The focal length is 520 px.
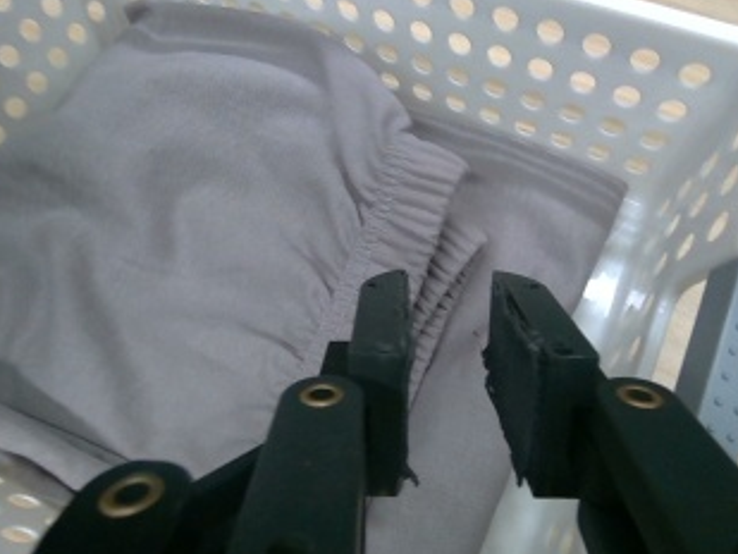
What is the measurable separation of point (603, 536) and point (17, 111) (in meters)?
0.28

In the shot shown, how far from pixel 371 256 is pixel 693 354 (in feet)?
0.34

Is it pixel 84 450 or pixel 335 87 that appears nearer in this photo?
pixel 84 450

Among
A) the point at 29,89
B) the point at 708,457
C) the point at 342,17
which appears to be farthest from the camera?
the point at 29,89

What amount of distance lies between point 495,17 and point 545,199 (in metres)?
0.07

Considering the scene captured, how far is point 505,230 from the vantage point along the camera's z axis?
199 mm

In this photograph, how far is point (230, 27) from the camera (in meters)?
0.23

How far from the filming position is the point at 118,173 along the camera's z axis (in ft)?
0.68

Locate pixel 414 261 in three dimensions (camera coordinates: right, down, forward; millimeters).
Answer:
(16, -5, 178)

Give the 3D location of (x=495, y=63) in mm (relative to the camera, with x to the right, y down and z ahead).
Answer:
(45, -76, 182)

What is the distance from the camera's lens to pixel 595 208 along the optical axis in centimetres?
20.0

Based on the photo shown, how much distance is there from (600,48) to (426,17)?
0.199ft

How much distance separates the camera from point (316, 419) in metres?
0.07

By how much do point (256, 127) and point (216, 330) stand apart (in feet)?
0.28

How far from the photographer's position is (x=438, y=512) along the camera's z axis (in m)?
0.17

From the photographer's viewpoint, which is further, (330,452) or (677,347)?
(677,347)

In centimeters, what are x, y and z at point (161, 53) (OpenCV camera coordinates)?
(-9.3, -10.0, 23.8)

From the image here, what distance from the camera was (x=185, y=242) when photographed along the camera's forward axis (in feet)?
0.69

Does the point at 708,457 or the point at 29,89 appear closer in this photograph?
the point at 708,457

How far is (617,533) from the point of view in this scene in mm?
67

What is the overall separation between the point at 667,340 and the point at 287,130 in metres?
0.17

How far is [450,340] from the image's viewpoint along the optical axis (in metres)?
0.18

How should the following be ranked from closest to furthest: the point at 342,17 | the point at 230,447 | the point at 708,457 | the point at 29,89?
1. the point at 708,457
2. the point at 230,447
3. the point at 342,17
4. the point at 29,89
